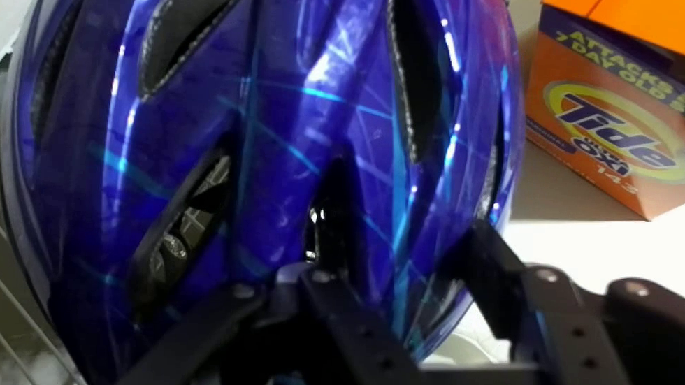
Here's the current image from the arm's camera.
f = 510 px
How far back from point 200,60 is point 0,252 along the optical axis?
~26.2 cm.
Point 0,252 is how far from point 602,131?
~47.5 cm.
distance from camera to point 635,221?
~53.0 cm.
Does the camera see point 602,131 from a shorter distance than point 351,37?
No.
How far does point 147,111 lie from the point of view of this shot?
~11.6 cm.
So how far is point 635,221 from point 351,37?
~50.8 cm.
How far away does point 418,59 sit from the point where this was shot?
~13.5 cm.
